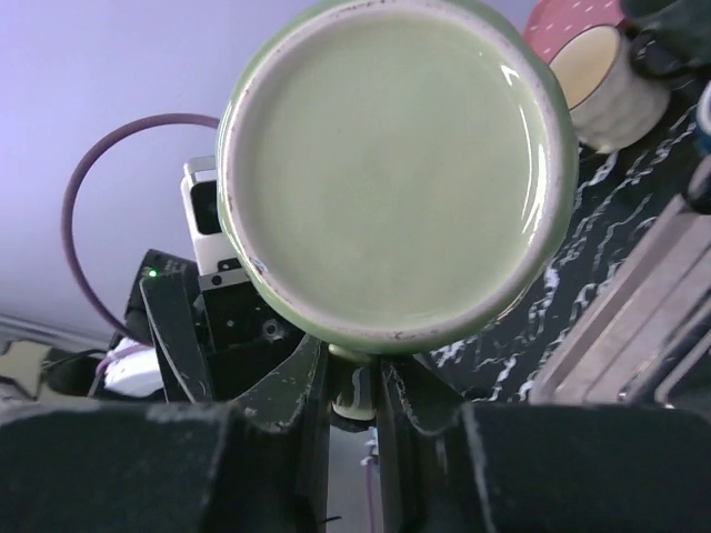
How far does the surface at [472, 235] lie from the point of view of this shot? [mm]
Maybe 87 mm.
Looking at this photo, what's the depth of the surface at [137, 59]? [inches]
22.8 in from the camera.
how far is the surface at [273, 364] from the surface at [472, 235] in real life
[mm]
I'd say 191 mm.
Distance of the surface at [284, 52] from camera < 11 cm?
Yes.
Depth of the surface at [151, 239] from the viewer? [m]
About 0.696 m from the camera.
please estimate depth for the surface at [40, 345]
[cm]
72.2 cm or so.
